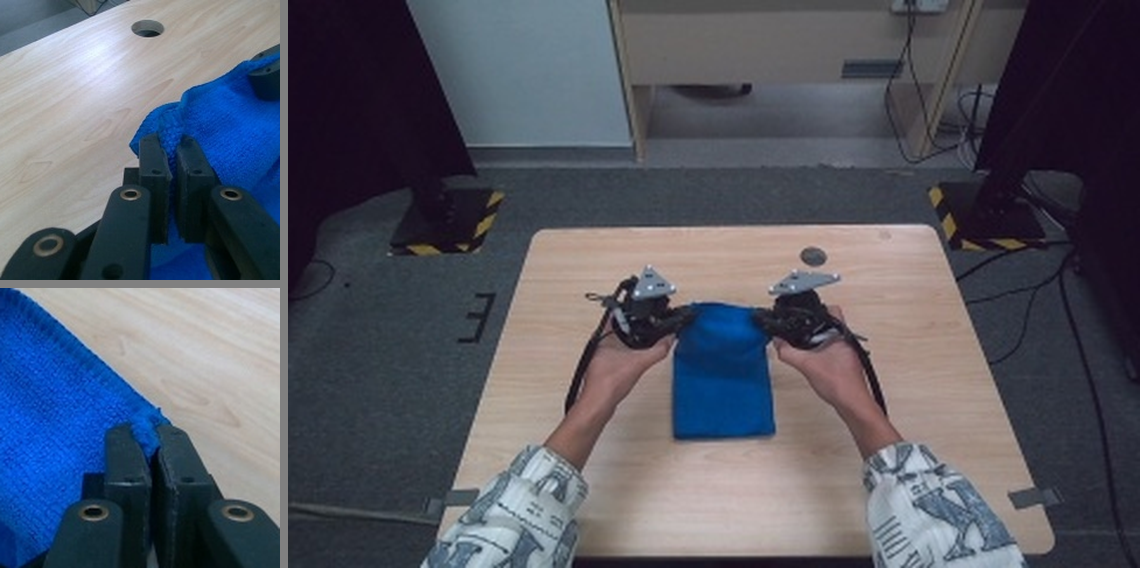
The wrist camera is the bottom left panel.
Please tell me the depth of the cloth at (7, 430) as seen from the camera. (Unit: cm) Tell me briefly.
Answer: Looking through the camera, the cloth at (7, 430) is about 12.4 centimeters away.
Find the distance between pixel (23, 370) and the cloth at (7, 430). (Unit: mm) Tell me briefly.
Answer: The 3D distance between pixel (23, 370) and the cloth at (7, 430) comes to 21 millimeters.
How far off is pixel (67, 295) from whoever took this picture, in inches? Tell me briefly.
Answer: Pixel (67, 295) lies at roughly 12.7 inches from the camera.
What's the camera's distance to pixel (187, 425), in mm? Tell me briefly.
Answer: From the viewpoint of this photo, pixel (187, 425) is 240 millimeters away.
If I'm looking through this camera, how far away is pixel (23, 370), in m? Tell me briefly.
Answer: In camera coordinates, pixel (23, 370) has a depth of 0.126 meters.
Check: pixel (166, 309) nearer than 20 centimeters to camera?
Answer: nope
